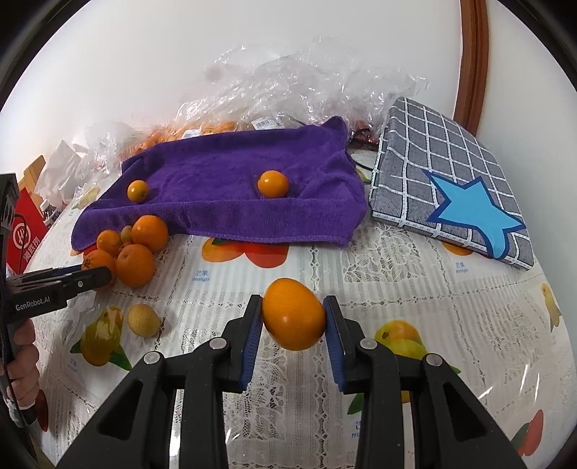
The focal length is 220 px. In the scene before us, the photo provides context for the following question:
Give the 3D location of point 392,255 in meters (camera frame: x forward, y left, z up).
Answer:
(0.189, -0.091, -0.009)

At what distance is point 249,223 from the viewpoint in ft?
0.63

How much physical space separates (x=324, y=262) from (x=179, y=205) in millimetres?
148

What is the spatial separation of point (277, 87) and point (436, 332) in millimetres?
453

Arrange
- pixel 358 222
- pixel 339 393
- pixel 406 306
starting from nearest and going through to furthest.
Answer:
pixel 339 393 → pixel 406 306 → pixel 358 222

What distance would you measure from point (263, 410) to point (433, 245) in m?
0.21

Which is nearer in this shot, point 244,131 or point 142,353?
point 142,353

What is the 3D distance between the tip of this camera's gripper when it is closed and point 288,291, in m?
0.03

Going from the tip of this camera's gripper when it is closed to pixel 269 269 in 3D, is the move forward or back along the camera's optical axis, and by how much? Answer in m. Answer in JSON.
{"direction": "forward", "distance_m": 0.055}

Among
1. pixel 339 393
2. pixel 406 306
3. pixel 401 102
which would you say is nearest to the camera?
pixel 339 393

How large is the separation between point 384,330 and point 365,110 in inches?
12.78

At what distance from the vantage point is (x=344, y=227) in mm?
172

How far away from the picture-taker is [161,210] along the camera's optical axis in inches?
7.72

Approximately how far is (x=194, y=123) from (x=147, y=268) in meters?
0.37

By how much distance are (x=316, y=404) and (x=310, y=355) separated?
3.5 cm

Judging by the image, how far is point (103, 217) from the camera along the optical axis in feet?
0.66

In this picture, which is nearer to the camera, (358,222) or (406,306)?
(406,306)

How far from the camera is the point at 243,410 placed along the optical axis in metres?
0.11

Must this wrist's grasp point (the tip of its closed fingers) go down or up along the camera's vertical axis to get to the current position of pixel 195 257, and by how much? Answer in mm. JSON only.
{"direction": "up", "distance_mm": 25}

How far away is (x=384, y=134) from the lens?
29.2 centimetres

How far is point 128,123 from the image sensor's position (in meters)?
0.43

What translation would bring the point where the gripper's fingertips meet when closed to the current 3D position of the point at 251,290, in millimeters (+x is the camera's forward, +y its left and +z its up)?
(42, 34, 1)

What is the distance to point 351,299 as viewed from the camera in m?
0.16

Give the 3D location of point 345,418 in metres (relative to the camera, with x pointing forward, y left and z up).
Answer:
(0.101, -0.032, -0.104)

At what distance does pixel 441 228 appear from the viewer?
18.4 cm

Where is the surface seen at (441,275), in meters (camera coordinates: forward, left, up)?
(0.171, -0.137, -0.028)

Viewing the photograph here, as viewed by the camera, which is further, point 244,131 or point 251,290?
point 244,131
